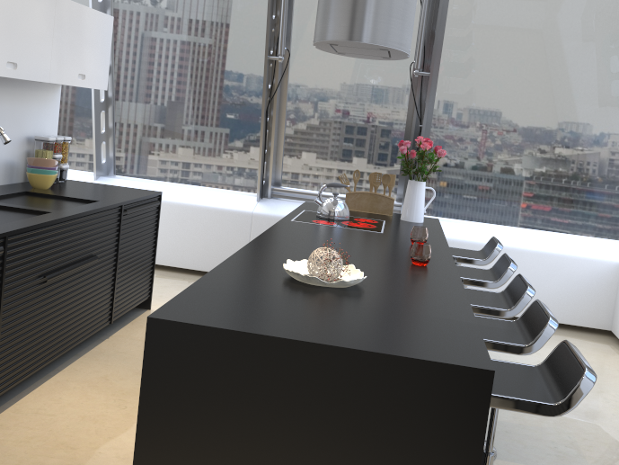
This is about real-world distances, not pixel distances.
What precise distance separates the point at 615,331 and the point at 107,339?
401 cm

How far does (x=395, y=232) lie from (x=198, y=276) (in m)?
2.61

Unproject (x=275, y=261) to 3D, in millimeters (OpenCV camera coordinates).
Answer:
(-149, 125, 3475)

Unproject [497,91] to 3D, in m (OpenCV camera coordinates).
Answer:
(1.57, -1.18, 6.68)

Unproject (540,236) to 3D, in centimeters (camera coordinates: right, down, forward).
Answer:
(196, 3, 687)

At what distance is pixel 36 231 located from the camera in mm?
3690

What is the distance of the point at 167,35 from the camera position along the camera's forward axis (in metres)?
6.90

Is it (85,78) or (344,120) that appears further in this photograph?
(344,120)

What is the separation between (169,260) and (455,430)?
16.5 feet

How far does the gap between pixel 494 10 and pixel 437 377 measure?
4.83 metres

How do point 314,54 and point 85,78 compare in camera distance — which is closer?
point 85,78

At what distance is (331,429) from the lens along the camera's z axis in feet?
7.62

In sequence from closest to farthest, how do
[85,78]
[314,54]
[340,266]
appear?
[340,266], [85,78], [314,54]

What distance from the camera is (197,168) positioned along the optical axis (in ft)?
24.2

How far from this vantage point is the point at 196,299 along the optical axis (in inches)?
103

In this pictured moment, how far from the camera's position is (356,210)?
19.2 ft

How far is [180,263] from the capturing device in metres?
7.01

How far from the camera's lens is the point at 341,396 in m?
2.31

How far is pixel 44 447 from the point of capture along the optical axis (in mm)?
3338

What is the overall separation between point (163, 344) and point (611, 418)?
3.21m

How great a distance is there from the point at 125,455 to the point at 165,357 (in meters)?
1.21

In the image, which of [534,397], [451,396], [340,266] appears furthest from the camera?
[340,266]

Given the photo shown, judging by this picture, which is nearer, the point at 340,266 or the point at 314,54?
the point at 340,266
